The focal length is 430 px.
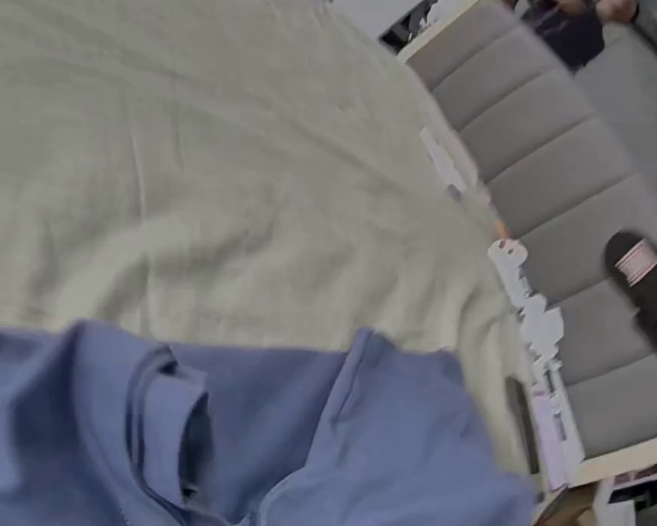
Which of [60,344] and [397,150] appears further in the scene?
[397,150]

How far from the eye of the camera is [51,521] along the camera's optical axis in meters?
0.097

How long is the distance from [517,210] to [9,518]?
40.38 inches

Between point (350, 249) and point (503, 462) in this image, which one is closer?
point (350, 249)

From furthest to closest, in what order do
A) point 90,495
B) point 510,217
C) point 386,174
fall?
point 510,217 > point 386,174 > point 90,495

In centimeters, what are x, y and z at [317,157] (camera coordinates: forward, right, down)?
(39.6, -0.7, -9.6)

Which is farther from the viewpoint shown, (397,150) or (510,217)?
(510,217)

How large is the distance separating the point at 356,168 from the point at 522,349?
0.412 meters

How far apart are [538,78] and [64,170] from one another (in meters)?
1.083

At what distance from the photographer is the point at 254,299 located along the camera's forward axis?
23.4 centimetres

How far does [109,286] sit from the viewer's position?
0.167 m

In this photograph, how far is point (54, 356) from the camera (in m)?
0.119

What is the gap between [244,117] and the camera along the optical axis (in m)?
0.334

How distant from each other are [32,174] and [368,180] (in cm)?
34.9

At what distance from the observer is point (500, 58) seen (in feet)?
3.345

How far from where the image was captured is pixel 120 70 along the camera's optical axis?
253 mm

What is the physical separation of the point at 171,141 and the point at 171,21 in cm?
18.2

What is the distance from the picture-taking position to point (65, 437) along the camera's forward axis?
113 millimetres

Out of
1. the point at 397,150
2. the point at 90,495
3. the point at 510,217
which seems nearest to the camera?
the point at 90,495

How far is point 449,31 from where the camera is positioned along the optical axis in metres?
1.137

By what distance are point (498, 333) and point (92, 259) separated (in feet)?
1.773

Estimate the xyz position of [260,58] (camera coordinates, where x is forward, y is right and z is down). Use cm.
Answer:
(43.8, -6.0, -22.2)

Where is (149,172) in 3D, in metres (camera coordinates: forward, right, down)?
(0.221, -0.094, -0.052)
